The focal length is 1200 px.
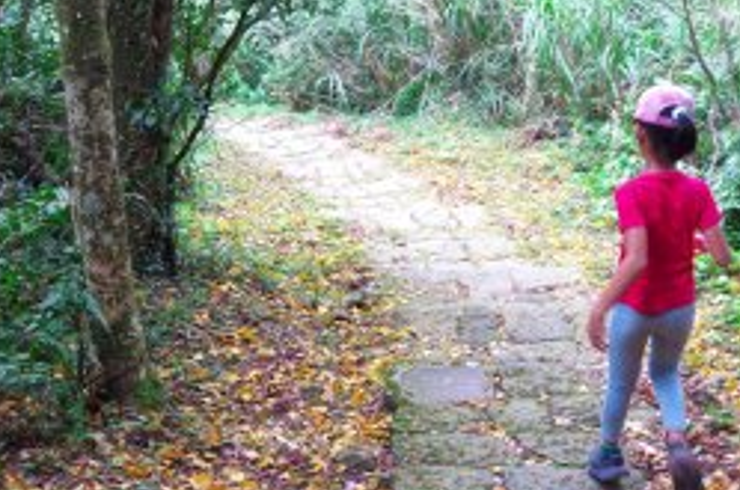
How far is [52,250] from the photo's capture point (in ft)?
17.4

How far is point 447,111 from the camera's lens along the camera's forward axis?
13.0 m

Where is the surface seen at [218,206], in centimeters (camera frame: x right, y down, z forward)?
(-116, -29, 958)

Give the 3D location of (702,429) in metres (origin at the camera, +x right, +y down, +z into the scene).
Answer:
(1.46, 0.80, 5.08)

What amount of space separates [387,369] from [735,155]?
362cm

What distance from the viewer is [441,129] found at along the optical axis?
12.6m

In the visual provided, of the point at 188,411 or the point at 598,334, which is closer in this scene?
the point at 598,334

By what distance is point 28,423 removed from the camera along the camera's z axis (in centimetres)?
482

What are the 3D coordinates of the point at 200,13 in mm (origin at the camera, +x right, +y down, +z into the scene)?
(-970, -1341, 7273)

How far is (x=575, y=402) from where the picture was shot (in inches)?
215

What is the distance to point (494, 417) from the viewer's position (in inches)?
210

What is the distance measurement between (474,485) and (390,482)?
1.12ft

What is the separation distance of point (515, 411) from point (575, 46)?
7.08 metres

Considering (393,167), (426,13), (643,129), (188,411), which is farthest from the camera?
(426,13)

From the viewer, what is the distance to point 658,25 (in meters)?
11.0

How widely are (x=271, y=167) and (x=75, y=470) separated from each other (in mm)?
7057

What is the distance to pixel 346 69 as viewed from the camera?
561 inches

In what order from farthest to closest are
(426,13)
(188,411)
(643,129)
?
(426,13)
(188,411)
(643,129)

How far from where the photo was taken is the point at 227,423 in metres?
5.29

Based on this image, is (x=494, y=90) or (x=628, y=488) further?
(x=494, y=90)

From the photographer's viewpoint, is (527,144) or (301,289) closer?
(301,289)

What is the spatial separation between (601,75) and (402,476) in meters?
7.53

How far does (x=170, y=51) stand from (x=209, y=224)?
213 cm
